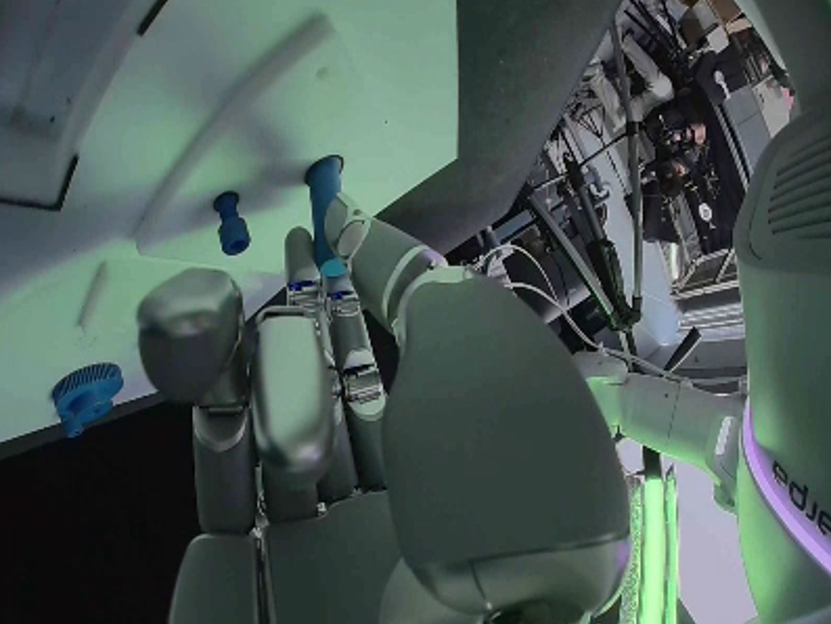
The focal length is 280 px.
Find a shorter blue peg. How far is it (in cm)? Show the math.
Location: (231, 223)
Opposite edges: (226, 193), (238, 253)
Apparent size = sqrt((238 - 226)^2 + (253 - 193)^2) = 61 px
Physical size ≈ 2.2 cm
Distance = focal length * physical size / apparent size = 280 * 2.2 / 61 = 10.1 cm
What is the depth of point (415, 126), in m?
0.152
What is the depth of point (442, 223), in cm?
37.8
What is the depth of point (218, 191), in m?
0.099
